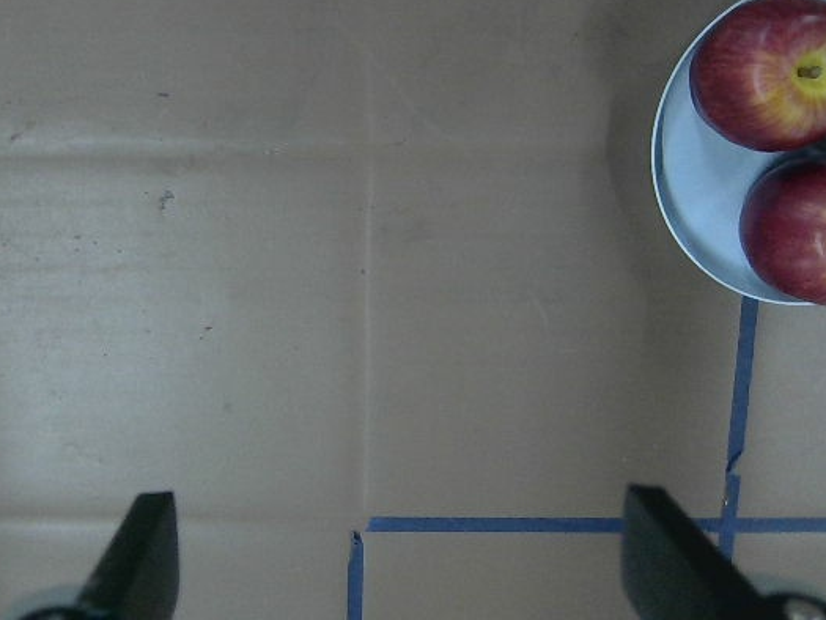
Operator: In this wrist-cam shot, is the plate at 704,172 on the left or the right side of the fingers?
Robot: right
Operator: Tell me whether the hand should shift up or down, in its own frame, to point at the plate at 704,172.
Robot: up
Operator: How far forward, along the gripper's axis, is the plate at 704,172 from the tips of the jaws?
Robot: 265 mm
